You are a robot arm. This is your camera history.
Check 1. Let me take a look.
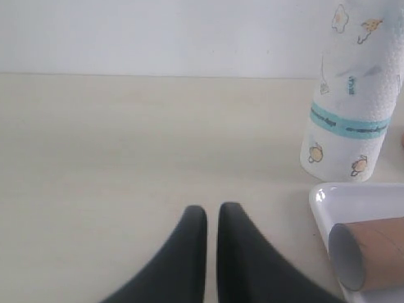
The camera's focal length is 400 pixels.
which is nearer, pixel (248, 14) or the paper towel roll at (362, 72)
The paper towel roll at (362, 72).
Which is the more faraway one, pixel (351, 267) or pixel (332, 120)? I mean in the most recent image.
Pixel (332, 120).
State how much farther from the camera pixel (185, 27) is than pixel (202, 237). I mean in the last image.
52.8 cm.
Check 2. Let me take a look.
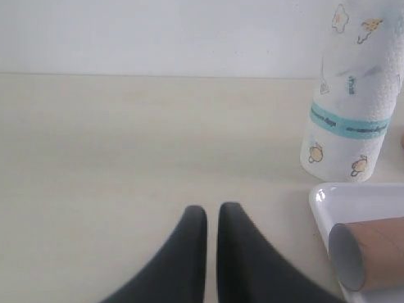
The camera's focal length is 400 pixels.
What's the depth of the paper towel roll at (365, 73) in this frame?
36.8 cm.
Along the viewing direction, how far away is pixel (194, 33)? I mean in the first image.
63.1 cm.
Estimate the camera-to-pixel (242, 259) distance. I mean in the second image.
8.5 cm.
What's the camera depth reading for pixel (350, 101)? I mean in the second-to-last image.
38.6 cm.
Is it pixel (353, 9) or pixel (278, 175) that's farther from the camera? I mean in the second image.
Pixel (278, 175).
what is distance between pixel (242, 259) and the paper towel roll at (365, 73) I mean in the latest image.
33.1 cm.
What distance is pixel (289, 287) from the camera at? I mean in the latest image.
7.3 cm.
